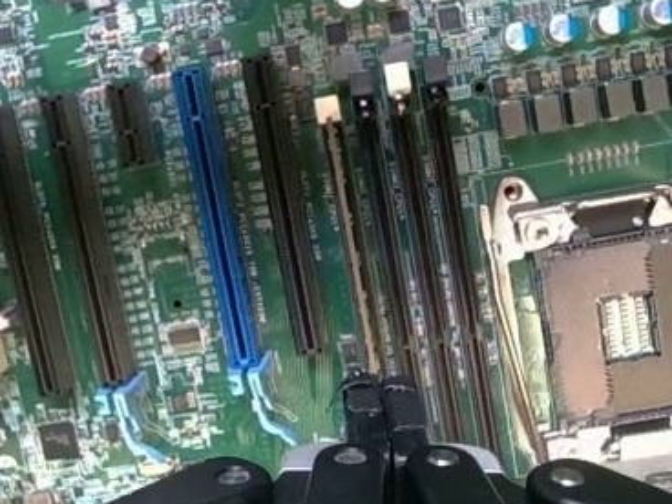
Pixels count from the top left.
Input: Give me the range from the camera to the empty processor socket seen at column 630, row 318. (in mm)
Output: 223 millimeters
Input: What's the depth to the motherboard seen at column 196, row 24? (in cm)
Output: 20.9 centimeters
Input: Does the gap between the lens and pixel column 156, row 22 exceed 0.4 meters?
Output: no
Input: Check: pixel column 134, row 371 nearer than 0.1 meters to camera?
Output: no
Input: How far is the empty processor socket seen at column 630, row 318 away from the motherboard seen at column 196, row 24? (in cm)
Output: 15.9 centimeters
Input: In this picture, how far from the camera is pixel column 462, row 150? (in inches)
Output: 8.5 inches
